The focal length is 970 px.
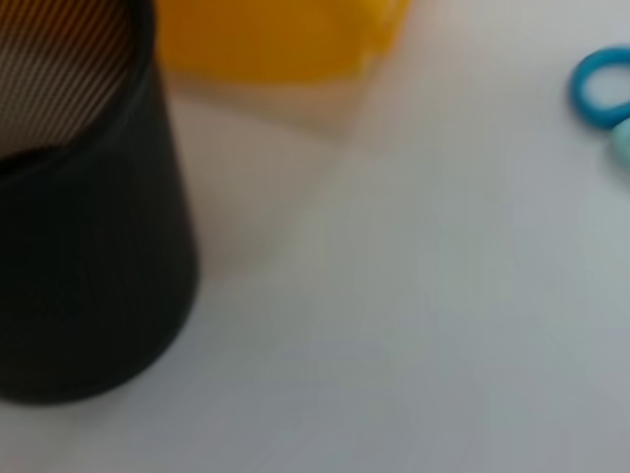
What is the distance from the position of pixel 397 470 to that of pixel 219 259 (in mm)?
76

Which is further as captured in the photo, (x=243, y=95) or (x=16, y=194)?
(x=243, y=95)

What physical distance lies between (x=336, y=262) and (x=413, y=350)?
0.03m

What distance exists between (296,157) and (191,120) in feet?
0.12

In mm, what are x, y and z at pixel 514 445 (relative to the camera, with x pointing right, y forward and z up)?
(50, 249, -52)

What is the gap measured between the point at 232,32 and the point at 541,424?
13.5 cm

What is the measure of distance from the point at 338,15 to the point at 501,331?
0.311ft

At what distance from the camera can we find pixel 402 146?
29.7 cm

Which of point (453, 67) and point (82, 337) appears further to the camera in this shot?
point (453, 67)

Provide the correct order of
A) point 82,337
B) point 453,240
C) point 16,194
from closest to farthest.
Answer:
point 16,194
point 82,337
point 453,240

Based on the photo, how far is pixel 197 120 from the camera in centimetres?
30.2

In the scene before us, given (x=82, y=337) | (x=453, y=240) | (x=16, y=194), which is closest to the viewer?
(x=16, y=194)

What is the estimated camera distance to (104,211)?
19.5cm

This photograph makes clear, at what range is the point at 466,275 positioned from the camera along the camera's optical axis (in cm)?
27.4

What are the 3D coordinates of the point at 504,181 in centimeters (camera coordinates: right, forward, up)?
(5.6, 29.0, 1.6)

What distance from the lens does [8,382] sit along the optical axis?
24.2 centimetres

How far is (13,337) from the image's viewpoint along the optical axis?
0.22 metres

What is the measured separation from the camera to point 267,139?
0.30 metres

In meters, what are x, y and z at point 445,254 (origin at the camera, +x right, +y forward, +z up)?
(0.037, 0.277, -0.005)

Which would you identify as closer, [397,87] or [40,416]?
[40,416]

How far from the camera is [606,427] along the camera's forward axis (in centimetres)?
25.2

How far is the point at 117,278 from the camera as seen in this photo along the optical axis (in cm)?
21.8

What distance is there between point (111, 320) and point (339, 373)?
0.06 metres
